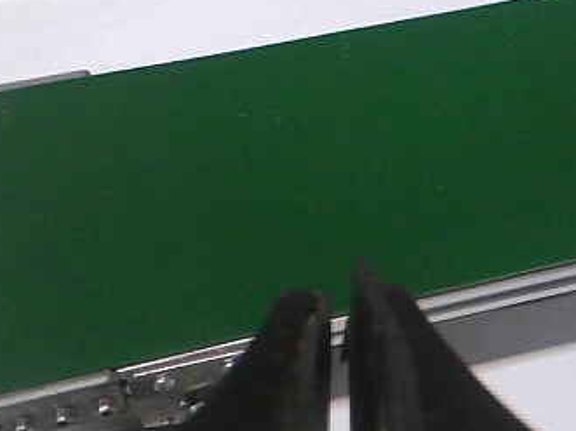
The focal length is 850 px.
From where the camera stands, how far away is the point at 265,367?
0.093 metres

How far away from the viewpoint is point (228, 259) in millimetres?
339

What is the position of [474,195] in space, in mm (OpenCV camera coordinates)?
(77, -8, 348)

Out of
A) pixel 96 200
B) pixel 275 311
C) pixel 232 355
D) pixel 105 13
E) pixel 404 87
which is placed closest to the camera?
pixel 275 311

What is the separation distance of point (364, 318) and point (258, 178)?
0.823 ft

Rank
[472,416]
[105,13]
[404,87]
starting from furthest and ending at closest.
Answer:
[105,13] → [404,87] → [472,416]

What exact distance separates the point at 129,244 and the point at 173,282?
0.027m

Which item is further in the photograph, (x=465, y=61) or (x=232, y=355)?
(x=465, y=61)

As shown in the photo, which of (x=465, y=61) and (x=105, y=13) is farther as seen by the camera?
(x=105, y=13)

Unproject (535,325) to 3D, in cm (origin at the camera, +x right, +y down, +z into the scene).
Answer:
(10.4, 4.6, 35.8)

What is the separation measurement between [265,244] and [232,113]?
7.3 centimetres

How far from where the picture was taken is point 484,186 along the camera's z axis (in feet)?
1.151

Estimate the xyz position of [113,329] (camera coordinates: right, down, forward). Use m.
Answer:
(-0.064, 0.042, 0.325)

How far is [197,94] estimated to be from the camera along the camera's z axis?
1.283 feet

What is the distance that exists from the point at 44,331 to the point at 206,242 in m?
0.068

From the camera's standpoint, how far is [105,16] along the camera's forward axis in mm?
525

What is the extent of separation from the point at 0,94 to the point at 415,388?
1.147 ft

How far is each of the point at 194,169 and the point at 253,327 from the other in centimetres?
8.1

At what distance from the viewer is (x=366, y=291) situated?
11.6cm

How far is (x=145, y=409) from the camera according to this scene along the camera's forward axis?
32.8 centimetres

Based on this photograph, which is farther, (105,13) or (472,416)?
(105,13)

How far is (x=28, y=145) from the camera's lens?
38.0 centimetres

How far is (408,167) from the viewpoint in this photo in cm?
35.9
